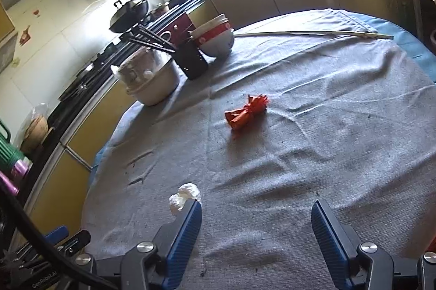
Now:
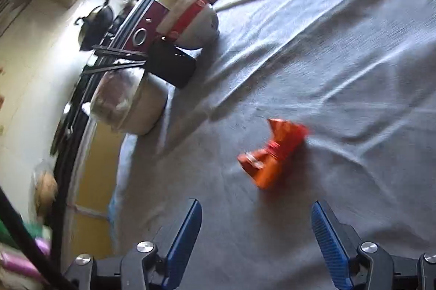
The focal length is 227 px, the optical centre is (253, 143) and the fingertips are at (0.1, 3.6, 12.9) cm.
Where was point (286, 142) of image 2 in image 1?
[255, 105]
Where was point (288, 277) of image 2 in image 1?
[234, 178]
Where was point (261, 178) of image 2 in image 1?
[234, 121]
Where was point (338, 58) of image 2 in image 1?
[300, 74]
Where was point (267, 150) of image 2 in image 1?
[243, 108]
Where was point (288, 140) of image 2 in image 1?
[256, 104]
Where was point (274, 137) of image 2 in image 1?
[249, 102]
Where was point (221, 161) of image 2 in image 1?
[210, 119]
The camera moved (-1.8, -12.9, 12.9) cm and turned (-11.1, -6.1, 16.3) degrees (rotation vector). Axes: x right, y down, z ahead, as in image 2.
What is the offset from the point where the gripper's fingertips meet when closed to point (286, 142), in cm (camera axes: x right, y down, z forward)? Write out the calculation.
Same point in image 1: (255, 105)
Lens distortion: small
With the camera's turn undone = (255, 105) rotated by (11.1, 6.1, -16.3) degrees = (262, 55)
Parallax in y = 55 - 142 = -87 px
Pixels from centre = 55 - 143 = -88 px
Depth = (focal length · move down - pixels from centre · move ahead) / parallax = (227 · (-12.9) - (-88) · 12.9) / (-87) = (-2928.3 - (-1135.2)) / (-87) = -1793.1 / (-87) = 20.6 cm
Right of the camera = (x - centre x) · depth / focal length = (286 - 253) · 20.6 / 227 = 3.0 cm
Down from the camera = (y - centre y) · depth / focal length = (142 - 143) · 20.6 / 227 = -0.1 cm
From the fingertips = (right, down, depth) - fingertips = (3.0, -0.1, 20.6) - (0.1, 3.6, 12.9) = (2.9, -3.7, 7.7) cm
Between the fingers? no
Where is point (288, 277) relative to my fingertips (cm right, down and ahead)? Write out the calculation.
Same point in image 1: (234, 178)
Lens distortion: too large to triangulate
Depth by eye ≈ 17.4 cm
Right of the camera ≈ 3.0 cm
Down from the camera ≈ 11.9 cm
From the fingertips = (right, down, depth) - fingertips = (3.0, 11.9, 17.4) - (0.1, 3.6, 12.9) = (2.9, 8.3, 4.5) cm
Between the fingers? no
